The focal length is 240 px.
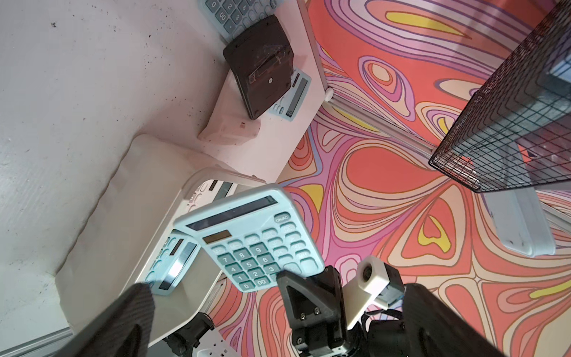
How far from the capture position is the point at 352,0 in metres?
0.448

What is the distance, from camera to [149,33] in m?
0.289

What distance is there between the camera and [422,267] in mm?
762

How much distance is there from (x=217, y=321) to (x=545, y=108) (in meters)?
1.053

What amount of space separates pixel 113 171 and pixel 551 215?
1.081 meters

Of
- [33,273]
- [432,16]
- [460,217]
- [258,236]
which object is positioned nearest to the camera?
[258,236]

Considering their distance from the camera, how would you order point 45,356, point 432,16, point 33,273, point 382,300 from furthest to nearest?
point 45,356, point 432,16, point 33,273, point 382,300

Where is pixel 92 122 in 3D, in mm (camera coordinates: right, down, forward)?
(-233, -64, 292)

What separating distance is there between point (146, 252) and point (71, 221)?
0.486ft

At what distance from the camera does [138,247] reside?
0.291m

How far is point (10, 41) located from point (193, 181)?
7.46 inches

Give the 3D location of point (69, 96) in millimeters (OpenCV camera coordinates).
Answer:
(-234, -84, 261)

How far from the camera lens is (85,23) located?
238mm

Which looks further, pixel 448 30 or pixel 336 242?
pixel 336 242

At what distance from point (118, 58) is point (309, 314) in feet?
1.217

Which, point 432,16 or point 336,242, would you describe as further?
point 336,242

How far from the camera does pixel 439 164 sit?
41.0 centimetres

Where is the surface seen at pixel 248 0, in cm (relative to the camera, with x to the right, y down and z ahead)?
(-5.7, -25.4, 35.2)

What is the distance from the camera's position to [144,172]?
31.6 cm

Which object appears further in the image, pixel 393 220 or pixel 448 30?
pixel 393 220

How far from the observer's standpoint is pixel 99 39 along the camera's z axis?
25.4cm

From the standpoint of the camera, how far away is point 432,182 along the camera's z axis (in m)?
0.790

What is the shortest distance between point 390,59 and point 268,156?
402 mm
